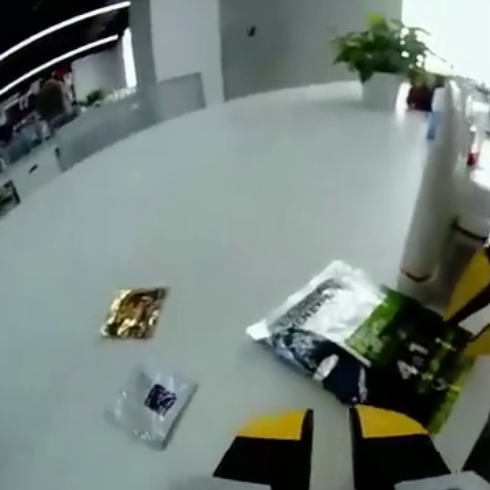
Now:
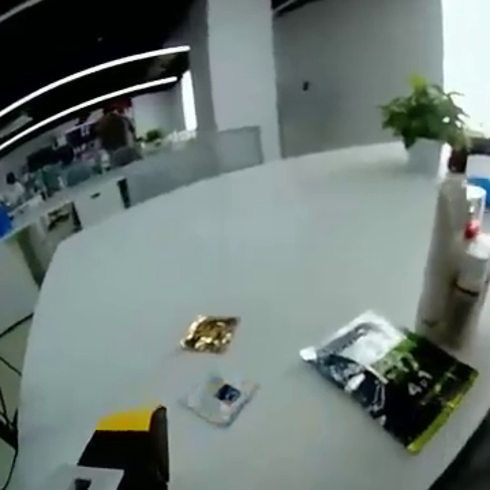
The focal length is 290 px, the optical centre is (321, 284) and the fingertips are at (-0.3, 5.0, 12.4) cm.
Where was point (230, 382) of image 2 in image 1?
[162, 382]
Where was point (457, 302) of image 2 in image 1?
[456, 249]
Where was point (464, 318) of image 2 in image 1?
[463, 269]
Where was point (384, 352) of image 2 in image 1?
[360, 321]
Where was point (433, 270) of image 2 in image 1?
[427, 208]
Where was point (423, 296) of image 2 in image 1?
[411, 243]
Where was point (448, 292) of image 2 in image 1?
[445, 237]
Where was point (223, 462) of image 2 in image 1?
out of view
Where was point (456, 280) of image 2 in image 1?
[457, 220]
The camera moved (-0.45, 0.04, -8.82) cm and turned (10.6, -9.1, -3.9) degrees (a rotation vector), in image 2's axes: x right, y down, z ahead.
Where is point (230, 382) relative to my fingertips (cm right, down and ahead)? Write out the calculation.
In image 1: (162, 382)
Lens distortion: noticeable, but triangulation still works here
Without the rotation = (162, 382) rotated by (-10.6, 9.1, 3.9) degrees = (200, 426)
Disparity in y = 426 - 382 = 44 px
Pixels from centre = 426 - 284 = 142 px
Depth = (focal length × move down - pixels from centre × move ahead) / disparity = (290 × 0.04 - 142 × (-8.82)) / 44 = (11.6 - (-1252.44)) / 44 = 1264.04 / 44 = 28.7 cm
Right of the camera ≈ -9.7 cm
Down from the camera ≈ 10.5 cm
From the fingertips = (right, down, depth) - fingertips = (-9.7, 10.5, 28.7) - (-0.3, 5.0, 12.4) = (-9.4, 5.5, 16.3) cm
Between the fingers? no
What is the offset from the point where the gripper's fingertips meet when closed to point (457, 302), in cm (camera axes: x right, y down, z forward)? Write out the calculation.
In image 1: (456, 249)
Lens distortion: noticeable, but triangulation still works here
Without the rotation = (456, 249) rotated by (-10.6, 9.1, 3.9) degrees = (517, 314)
Disparity in x = 517 - 457 = 60 px
Pixels from centre = 517 - 321 = 196 px
Depth = (focal length × move right - pixels from centre × move ahead) / disparity = (290 × (-0.45) - 196 × (-8.82)) / 60 = (-130.5 - (-1728.72)) / 60 = 1598.22 / 60 = 26.6 cm
Right of the camera ≈ 13.5 cm
Down from the camera ≈ 1.8 cm
From the fingertips = (right, down, depth) - fingertips = (13.5, 1.8, 26.6) - (-0.3, 5.0, 12.4) = (13.8, -3.2, 14.2) cm
Between the fingers? no
